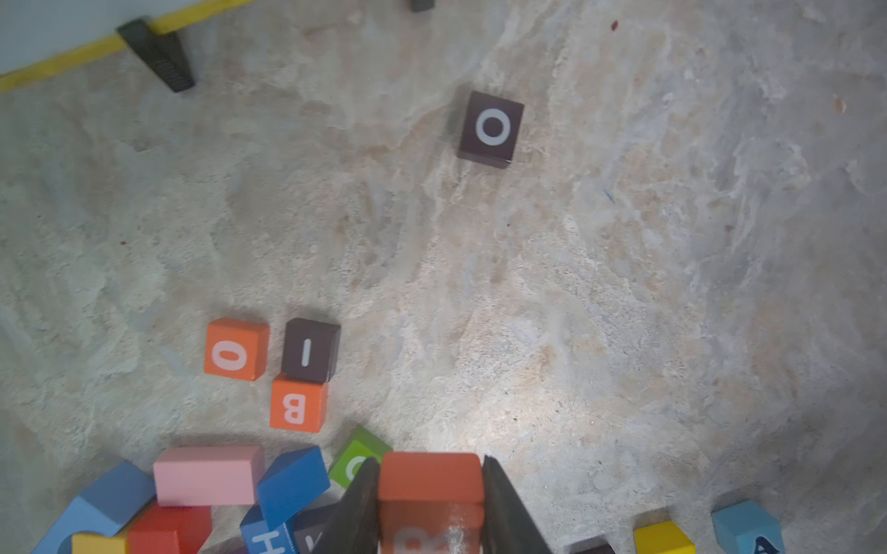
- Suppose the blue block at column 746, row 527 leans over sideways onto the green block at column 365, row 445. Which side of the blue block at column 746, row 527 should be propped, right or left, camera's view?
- left
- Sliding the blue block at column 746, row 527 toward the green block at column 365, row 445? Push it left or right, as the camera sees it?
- left
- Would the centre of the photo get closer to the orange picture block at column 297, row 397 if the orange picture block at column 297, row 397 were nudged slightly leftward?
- no
